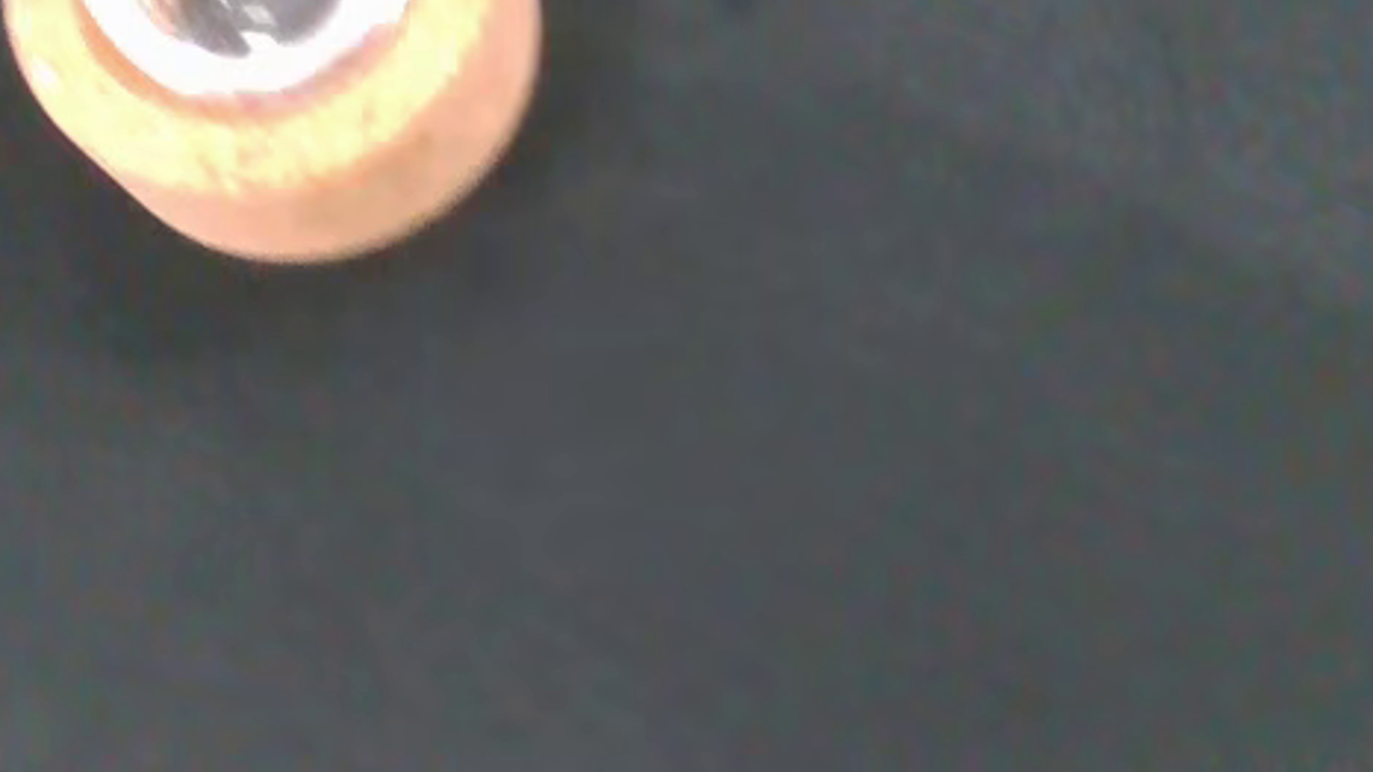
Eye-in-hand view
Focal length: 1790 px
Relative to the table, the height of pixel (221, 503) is 0.0cm.
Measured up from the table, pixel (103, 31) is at 3.1cm.
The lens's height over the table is 27.2cm.
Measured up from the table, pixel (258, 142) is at 2.8cm.
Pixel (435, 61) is 2.8cm above the table.
